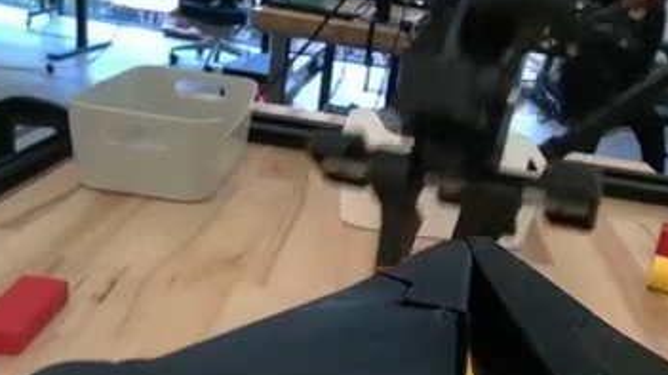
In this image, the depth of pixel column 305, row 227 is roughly 58.2 centimetres.
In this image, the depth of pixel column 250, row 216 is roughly 59.7 centimetres.
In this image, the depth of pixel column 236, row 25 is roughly 395.6 centimetres.
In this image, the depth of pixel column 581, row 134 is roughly 73.8 centimetres.
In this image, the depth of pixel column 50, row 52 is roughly 437.9 centimetres.
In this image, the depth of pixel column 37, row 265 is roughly 47.8 centimetres.
